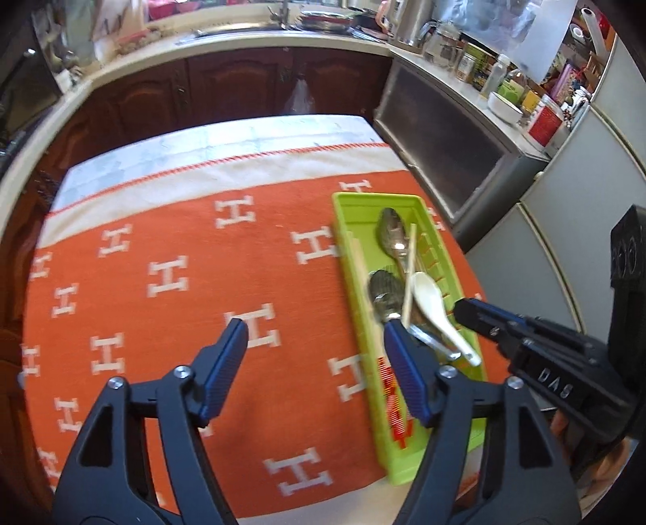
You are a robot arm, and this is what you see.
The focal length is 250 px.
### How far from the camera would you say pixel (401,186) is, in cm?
I'd estimate 37.9 cm.

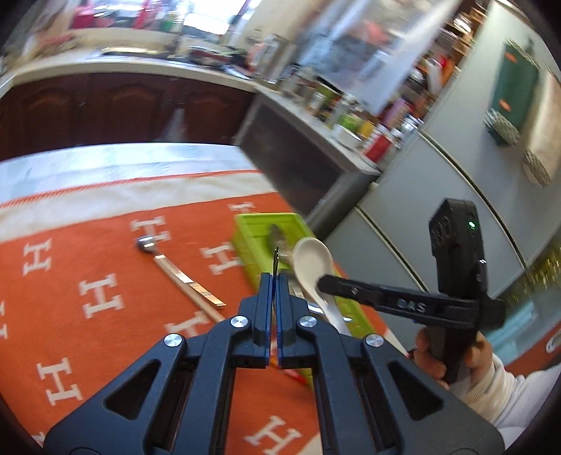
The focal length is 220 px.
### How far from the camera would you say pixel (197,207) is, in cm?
I'd estimate 33.6 cm.

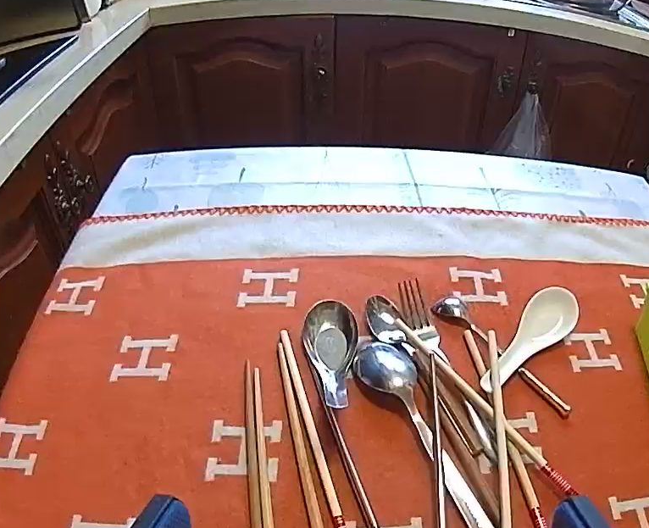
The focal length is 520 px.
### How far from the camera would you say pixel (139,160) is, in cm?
I'd estimate 61.4 cm.

